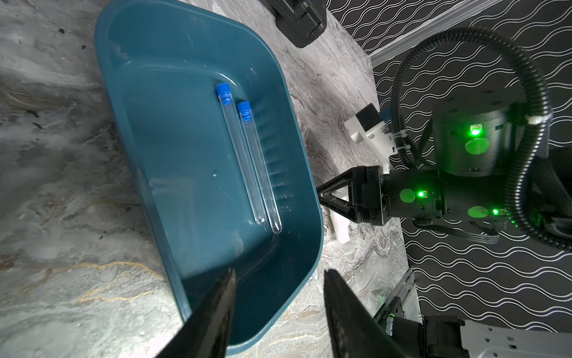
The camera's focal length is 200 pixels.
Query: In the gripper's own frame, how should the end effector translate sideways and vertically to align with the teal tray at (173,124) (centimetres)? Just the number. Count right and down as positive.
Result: -10.3, -3.8
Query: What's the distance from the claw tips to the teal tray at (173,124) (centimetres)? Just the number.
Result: 16.8
